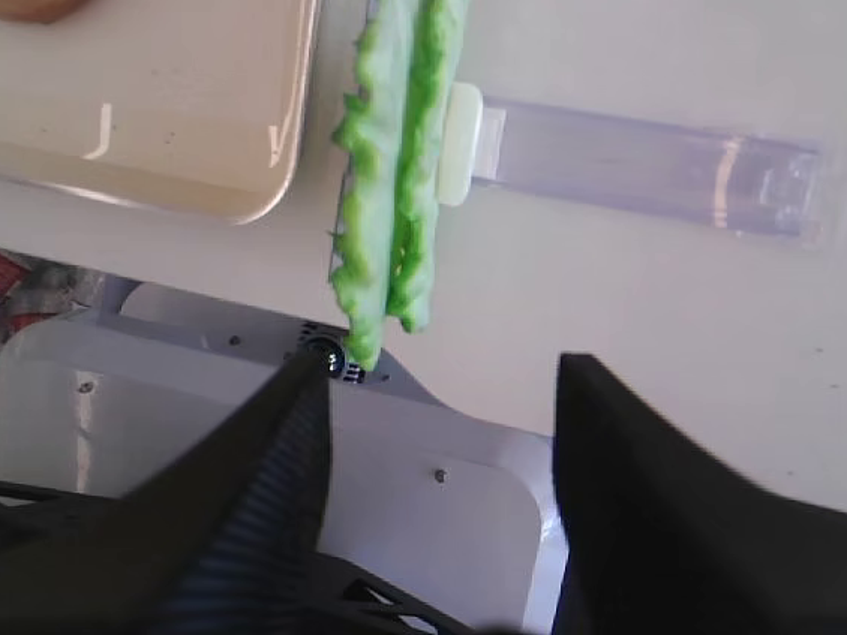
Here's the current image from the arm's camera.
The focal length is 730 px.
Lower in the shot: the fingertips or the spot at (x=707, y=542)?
The spot at (x=707, y=542).

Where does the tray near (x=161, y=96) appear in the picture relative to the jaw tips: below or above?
Above.

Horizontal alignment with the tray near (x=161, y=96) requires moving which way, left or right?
Left.

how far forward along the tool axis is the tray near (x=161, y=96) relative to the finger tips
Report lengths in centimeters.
About 20.3 centimetres.

